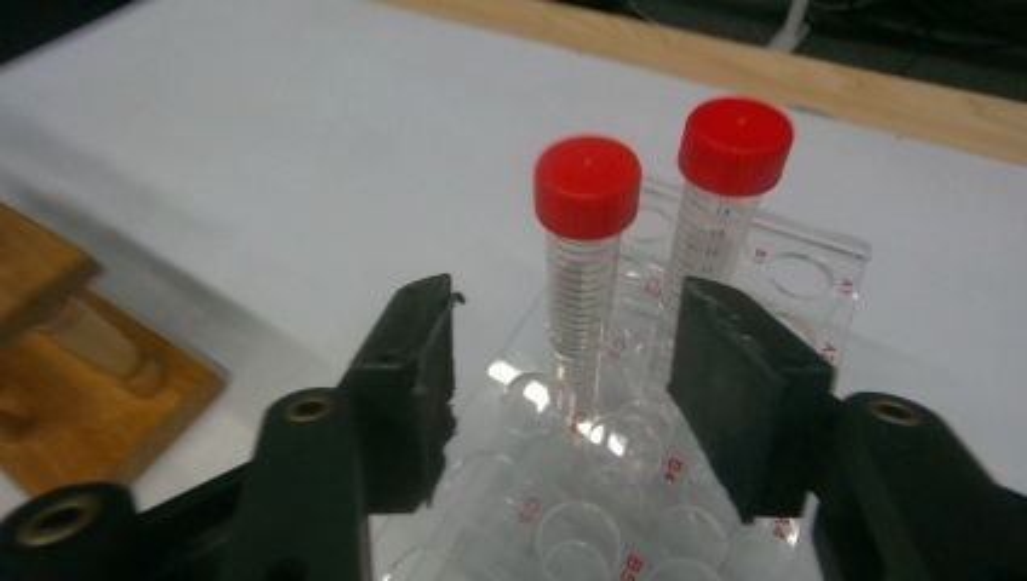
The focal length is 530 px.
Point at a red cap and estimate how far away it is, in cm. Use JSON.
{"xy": [587, 168], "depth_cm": 10.0}
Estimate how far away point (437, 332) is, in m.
0.084
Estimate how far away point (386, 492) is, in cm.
7.7
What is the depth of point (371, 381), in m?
0.073
